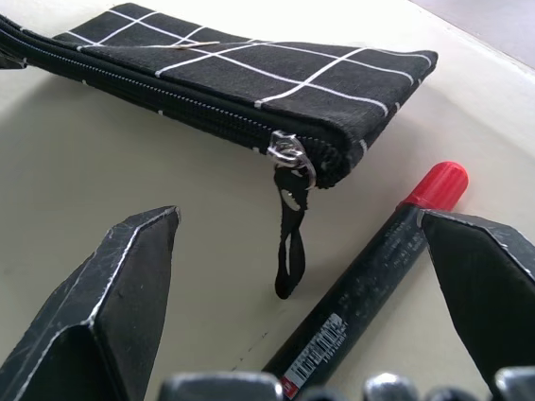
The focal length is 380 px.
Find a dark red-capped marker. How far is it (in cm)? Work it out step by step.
Location: (371, 278)
Edges: (351, 265), (389, 296)
Apparent span = sqrt((389 - 351)^2 + (296 - 265)^2) = 49 px
Actual span ≈ 1.7 cm
Distance = focal length * actual span / apparent span = 380 * 1.7 / 49 = 13.2 cm
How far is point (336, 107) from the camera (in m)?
0.117
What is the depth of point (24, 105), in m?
0.210
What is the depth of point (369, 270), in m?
0.137
